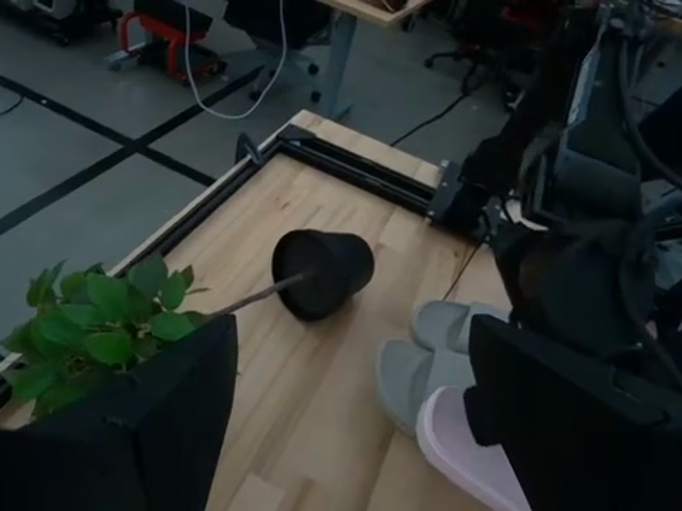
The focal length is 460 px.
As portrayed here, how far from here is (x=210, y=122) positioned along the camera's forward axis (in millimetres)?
2457

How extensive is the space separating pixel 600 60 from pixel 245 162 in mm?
571

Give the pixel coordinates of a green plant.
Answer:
(100, 320)

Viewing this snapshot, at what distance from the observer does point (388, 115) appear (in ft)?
9.81

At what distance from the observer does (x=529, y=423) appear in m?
0.09

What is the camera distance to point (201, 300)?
0.60m

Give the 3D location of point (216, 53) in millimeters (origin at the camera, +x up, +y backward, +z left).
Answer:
(1379, -3091, 850)

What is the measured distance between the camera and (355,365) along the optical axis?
23.44 inches

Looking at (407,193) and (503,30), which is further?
(503,30)

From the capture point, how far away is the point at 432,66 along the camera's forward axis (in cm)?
382.4

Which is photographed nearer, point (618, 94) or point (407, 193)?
point (618, 94)

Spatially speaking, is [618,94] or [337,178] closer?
[618,94]

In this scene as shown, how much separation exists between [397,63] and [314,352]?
352.8cm

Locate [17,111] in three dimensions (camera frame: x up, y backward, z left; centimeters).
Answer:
(69.8, -212.4, 156.3)

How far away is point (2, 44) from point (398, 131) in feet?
7.73

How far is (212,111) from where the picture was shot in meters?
2.54

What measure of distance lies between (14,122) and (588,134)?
8.114ft

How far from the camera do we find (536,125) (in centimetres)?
60.6
